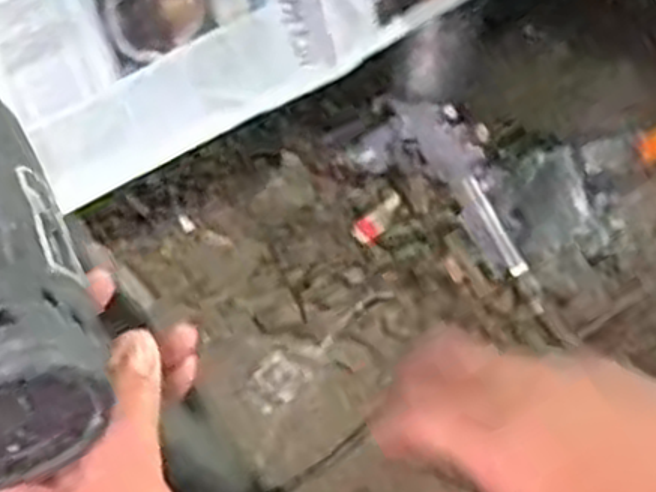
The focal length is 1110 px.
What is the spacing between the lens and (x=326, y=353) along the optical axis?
0.892 m

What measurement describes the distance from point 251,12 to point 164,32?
0.206ft

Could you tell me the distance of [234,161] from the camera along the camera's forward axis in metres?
0.966

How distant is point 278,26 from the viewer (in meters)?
0.752

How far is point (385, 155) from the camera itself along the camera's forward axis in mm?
945

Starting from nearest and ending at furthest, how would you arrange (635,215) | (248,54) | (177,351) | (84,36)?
(177,351), (84,36), (248,54), (635,215)

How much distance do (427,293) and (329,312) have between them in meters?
0.083

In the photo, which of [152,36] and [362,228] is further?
[362,228]

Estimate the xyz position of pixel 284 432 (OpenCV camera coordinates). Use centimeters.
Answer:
(-3.4, 14.4, 86.1)

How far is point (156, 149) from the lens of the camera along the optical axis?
0.764 meters

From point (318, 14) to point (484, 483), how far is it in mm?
431

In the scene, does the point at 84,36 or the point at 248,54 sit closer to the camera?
the point at 84,36

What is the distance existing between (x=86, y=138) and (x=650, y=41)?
56.3 cm

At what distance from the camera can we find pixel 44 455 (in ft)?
1.137

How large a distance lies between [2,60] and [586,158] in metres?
0.566

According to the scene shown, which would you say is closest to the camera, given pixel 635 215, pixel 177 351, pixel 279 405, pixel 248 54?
pixel 177 351

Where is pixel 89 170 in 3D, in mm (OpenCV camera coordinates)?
(-162, -51, 740)

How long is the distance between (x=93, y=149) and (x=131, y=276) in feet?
0.627

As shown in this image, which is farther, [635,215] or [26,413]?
[635,215]

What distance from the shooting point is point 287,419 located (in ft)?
2.840

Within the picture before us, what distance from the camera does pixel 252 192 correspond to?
0.956 m

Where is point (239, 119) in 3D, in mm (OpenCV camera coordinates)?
(-63, -90, 783)

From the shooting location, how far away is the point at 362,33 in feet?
2.614
